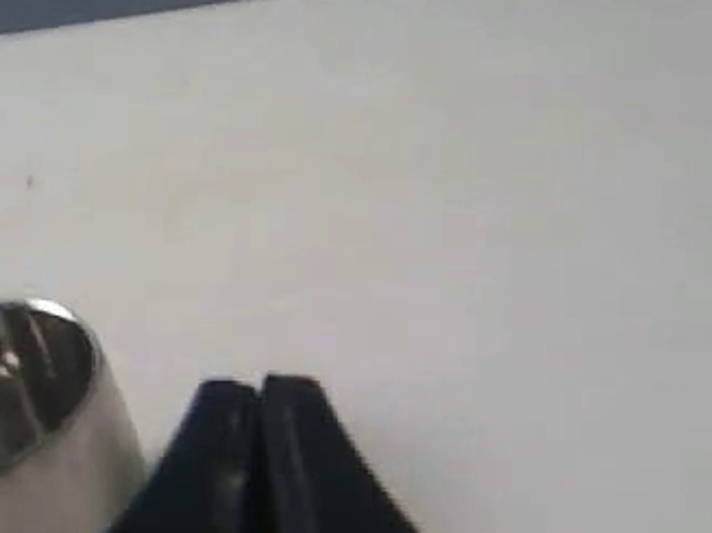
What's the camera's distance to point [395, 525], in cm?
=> 8.8
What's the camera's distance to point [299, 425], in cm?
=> 10.4
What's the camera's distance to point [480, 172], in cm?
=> 49.5
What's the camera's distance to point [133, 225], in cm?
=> 47.7
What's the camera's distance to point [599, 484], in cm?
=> 35.0
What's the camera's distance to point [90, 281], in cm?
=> 44.6
